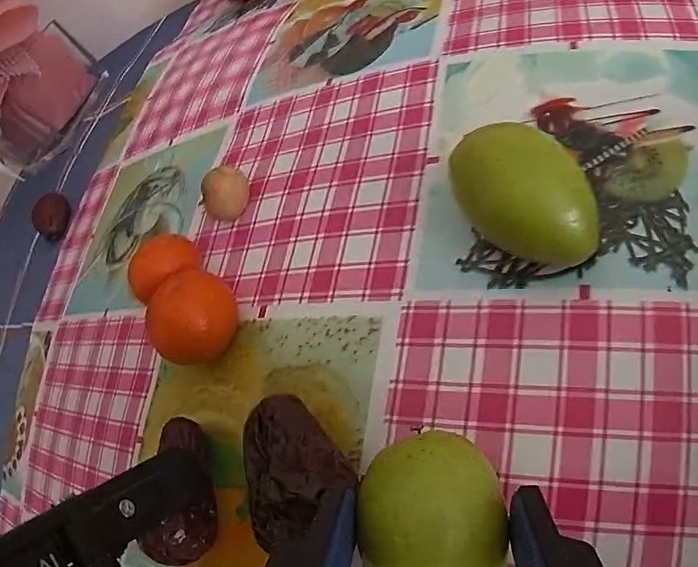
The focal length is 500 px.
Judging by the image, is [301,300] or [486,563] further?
[301,300]

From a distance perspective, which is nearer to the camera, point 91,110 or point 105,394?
point 105,394

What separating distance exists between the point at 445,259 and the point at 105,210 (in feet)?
0.863

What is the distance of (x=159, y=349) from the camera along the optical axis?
0.190 metres

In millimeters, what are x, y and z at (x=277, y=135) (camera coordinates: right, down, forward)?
(-39, -78, 251)

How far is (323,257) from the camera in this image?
19.7cm

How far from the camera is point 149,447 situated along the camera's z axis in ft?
0.661

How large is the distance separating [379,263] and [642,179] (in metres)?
0.100

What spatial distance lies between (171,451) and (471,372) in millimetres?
102

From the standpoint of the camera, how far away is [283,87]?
268 mm

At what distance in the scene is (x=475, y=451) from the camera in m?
0.110

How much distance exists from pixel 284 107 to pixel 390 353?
16.2cm

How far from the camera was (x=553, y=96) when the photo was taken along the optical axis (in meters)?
0.179

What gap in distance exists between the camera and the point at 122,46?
1.766 feet

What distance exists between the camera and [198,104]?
0.312 metres

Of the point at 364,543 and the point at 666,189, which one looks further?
the point at 666,189

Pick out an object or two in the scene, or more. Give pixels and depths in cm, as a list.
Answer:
- checked tablecloth (592, 385): 12.7 cm
- wrinkled dark avocado (295, 465): 13.1 cm

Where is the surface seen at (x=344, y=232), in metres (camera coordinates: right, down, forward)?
(-0.002, -0.021, 0.198)
